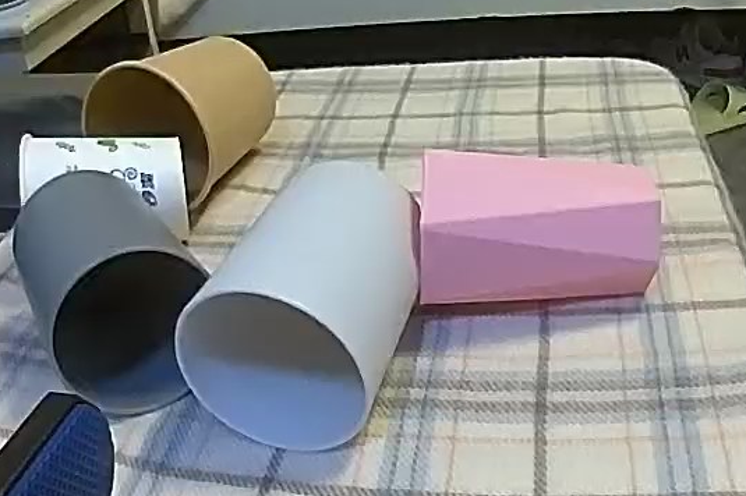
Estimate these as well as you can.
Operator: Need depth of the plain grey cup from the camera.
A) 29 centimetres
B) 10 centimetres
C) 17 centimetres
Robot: A) 29 centimetres
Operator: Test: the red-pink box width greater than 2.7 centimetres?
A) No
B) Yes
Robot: B) Yes
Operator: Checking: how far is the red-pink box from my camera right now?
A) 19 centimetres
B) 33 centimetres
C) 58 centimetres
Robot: B) 33 centimetres
